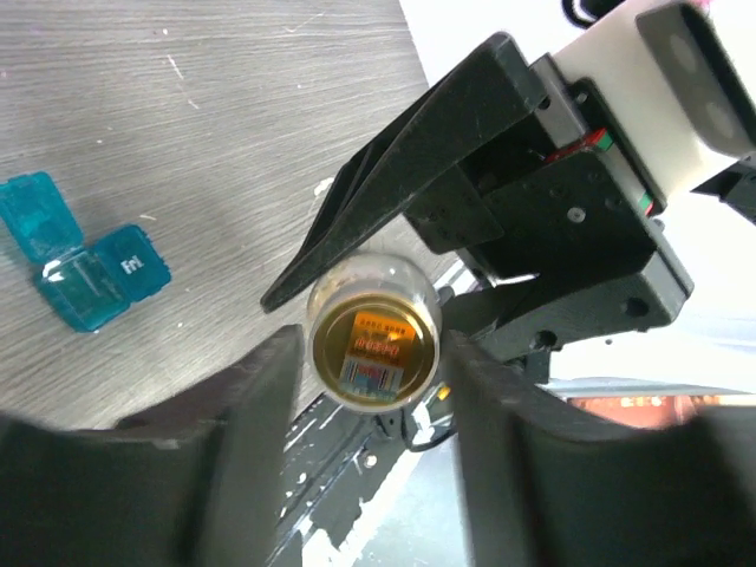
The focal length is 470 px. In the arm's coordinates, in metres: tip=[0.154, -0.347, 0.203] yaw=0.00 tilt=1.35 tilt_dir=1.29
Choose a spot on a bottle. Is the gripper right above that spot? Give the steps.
Bottle: at (373, 310)
Spot straight below the gripper: (115, 381)
Gap right in the image ≈ -0.012 m, after correcting for the viewing angle (in raw pixels, the point is right of the landing spot)
Gap up in the image ≈ 0.004 m
Image right, in the arm's axes = (cos(yaw), sin(yaw)) = (cos(0.00), sin(0.00)) = (1.000, 0.000)
Image up, in the arm's axes = (-sin(yaw), cos(yaw)) = (0.000, 1.000)
Move = gap right × image right + gap up × image up = -0.012 × (1.000, 0.000) + 0.004 × (0.000, 1.000) = (-0.012, 0.004) m
Goal = tip + move = (0.154, -0.347) + (-0.012, 0.004) = (0.142, -0.343) m
Distance to move = √((-0.012)² + 0.004²) = 0.013 m
Lined up (within 0.02 m)? 0.013 < 0.02, so yes
